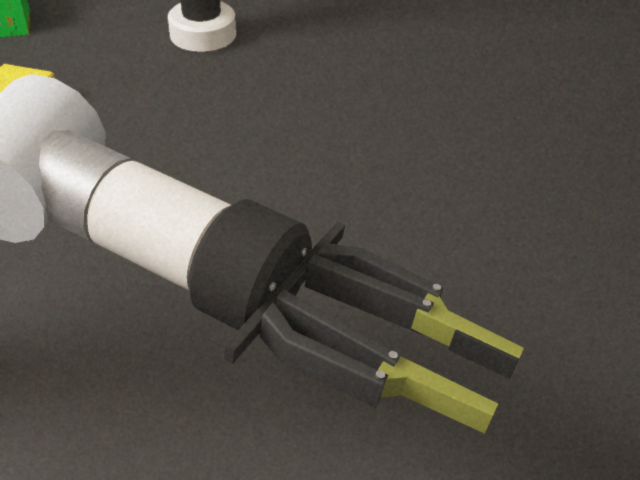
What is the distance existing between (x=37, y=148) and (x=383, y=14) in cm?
72.5

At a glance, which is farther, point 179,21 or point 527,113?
point 179,21

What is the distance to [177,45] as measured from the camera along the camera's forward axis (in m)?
1.00

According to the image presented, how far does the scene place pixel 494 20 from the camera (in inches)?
42.43

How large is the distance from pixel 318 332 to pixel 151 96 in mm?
596

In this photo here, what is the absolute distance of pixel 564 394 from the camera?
0.63 metres

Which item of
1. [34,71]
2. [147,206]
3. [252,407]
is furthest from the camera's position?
[34,71]

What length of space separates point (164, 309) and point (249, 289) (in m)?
0.30

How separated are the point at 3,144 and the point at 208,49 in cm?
58.4

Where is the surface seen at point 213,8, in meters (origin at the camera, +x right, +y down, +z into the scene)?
(-0.132, -0.287, 0.981)

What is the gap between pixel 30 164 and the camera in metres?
0.45

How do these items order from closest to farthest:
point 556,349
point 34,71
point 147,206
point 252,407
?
point 147,206, point 252,407, point 556,349, point 34,71

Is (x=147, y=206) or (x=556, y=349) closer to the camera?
(x=147, y=206)

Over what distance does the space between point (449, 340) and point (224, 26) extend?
676mm

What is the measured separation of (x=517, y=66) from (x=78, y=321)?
0.62m

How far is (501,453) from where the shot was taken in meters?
0.59

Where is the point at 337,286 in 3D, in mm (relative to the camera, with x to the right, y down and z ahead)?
(10, 26, 435)

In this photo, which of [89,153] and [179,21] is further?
[179,21]

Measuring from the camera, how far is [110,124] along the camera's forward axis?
883 mm

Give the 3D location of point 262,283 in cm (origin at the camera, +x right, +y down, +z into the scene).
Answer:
(-2.9, 2.2, 40.3)

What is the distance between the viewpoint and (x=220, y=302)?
1.354 feet

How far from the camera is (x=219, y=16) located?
1.00 metres

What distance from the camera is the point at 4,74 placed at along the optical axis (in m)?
0.89
